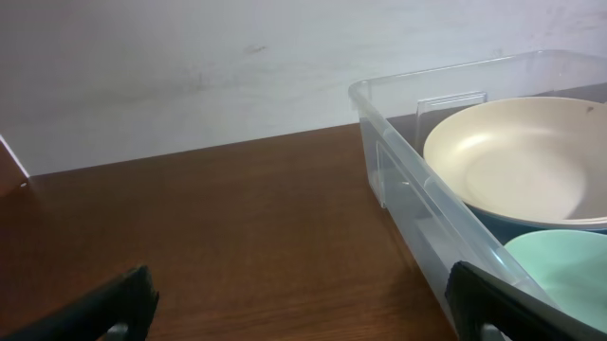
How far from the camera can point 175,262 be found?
1.178ft

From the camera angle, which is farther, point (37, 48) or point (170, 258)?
point (37, 48)

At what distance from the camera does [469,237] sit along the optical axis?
15.7cm

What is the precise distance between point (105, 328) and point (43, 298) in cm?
37.6

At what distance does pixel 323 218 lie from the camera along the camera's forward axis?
389mm

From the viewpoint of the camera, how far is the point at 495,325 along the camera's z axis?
0.244ft

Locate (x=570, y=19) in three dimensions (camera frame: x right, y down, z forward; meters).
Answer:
(0.489, -0.280, 0.560)

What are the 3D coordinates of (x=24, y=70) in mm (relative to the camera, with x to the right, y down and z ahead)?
(-497, -180, 541)

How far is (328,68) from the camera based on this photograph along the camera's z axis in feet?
1.889

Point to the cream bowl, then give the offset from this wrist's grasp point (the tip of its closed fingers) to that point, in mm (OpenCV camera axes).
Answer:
(522, 162), offset (269, -45, 280)

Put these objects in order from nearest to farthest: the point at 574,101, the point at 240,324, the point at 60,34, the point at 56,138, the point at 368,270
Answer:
the point at 240,324 < the point at 368,270 < the point at 574,101 < the point at 60,34 < the point at 56,138

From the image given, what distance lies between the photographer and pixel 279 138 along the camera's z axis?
619 millimetres

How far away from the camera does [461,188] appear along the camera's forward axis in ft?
1.170

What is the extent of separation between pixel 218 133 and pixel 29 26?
34.8 cm

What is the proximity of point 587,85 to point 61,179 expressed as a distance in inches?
33.90

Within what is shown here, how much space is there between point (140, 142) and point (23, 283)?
318mm

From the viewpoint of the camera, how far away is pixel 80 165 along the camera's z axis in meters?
0.634

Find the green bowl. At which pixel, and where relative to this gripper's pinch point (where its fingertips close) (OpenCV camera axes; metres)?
[569,275], offset (0.203, 0.045, 0.137)

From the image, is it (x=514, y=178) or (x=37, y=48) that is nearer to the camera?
(x=514, y=178)
